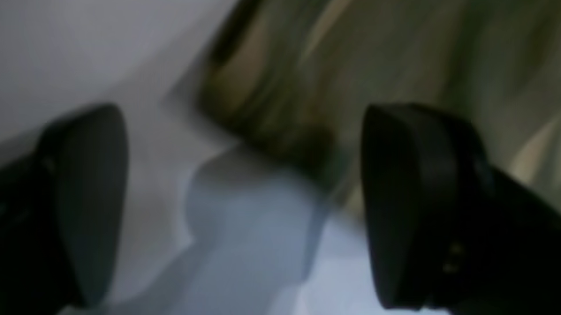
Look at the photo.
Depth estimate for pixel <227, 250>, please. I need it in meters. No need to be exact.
The range from the camera to pixel <227, 250> is 0.12 meters.
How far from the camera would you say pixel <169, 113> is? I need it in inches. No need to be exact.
Pixel <169, 113> appears at a camera distance of 5 inches.
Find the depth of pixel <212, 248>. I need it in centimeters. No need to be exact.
The camera sees pixel <212, 248> at a depth of 12 centimeters.
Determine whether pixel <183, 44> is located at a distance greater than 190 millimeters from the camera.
No
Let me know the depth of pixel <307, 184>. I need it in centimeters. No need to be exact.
Pixel <307, 184> lies at roughly 13 centimeters from the camera.
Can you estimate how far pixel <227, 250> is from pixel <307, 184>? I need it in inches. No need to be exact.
The straight-line distance between pixel <307, 184> and pixel <227, 250> is 1 inch.
